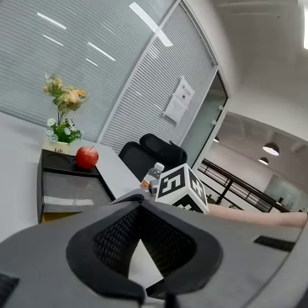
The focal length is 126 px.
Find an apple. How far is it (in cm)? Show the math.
Position in the image: (88, 157)
Edges: (86, 146), (86, 169)
Span in the image = 169 - 146 = 23 px
True span ≈ 7.9 cm
Distance from the camera = focal length * true span / span in the image = 126 * 7.9 / 23 = 43.3 cm
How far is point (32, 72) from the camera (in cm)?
60.8
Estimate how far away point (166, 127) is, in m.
1.48
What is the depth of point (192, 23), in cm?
111.4
